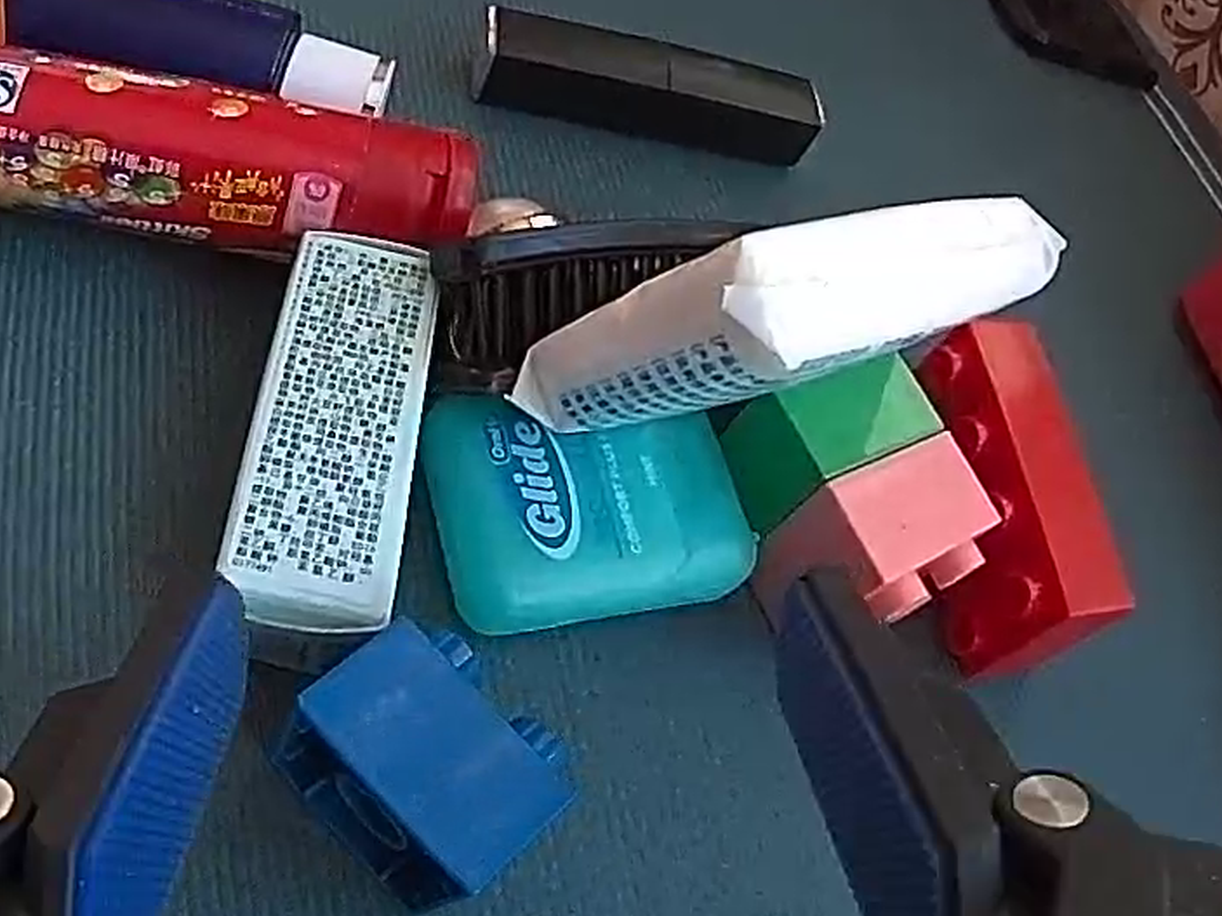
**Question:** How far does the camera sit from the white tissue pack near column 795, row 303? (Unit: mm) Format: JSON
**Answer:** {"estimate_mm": 120}

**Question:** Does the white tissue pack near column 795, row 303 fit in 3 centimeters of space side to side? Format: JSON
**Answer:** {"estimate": true}

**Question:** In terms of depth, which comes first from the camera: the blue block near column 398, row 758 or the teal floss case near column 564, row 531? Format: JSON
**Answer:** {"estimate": "blue block"}

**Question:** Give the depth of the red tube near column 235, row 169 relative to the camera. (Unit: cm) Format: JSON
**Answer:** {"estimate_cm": 16.4}

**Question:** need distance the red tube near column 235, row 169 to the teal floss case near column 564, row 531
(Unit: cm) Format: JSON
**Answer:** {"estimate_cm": 7.6}

